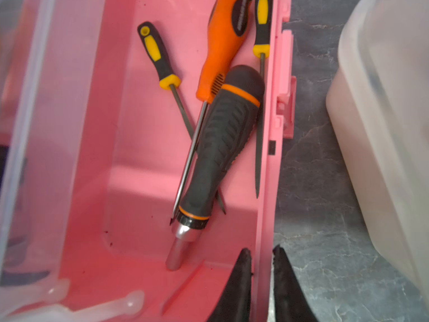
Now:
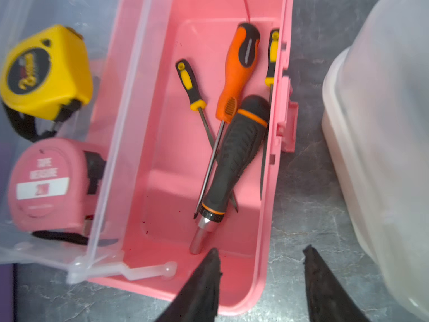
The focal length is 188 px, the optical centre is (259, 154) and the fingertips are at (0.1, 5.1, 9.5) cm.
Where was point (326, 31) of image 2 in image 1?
out of view
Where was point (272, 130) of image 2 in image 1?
[270, 108]
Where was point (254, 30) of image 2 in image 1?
out of view
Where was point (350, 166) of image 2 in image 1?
[380, 152]
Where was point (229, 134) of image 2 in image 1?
[210, 116]
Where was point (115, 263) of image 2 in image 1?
[44, 308]
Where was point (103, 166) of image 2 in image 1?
[3, 166]
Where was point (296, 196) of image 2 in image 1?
[296, 192]
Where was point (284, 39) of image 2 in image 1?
out of view
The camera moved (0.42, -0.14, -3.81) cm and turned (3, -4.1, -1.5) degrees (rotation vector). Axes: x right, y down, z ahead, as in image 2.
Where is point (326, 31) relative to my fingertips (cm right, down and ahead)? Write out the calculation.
In image 1: out of view, so can't triangulate
Depth ~ 21.8 cm
Right of the camera ~ 7.7 cm
Down from the camera ~ -13.3 cm
Offset = (right, down, depth) - fingertips = (7.7, -13.3, 21.8) - (0.1, 5.1, 9.5) = (7.6, -18.4, 12.3) cm
Between the fingers? no
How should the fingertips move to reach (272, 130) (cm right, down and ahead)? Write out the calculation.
In image 1: (270, 108)
Lens distortion: small, but non-square pixels can throw off triangulation
Depth ~ 12.8 cm
Right of the camera = (x - centre x) * depth / focal length = (272 - 259) * 12.8 / 188 = 0.9 cm
Down from the camera = (y - centre y) * depth / focal length = (130 - 154) * 12.8 / 188 = -1.6 cm
Offset = (right, down, depth) - fingertips = (0.9, -1.6, 12.8) - (0.1, 5.1, 9.5) = (0.8, -6.7, 3.3) cm
Between the fingers? no
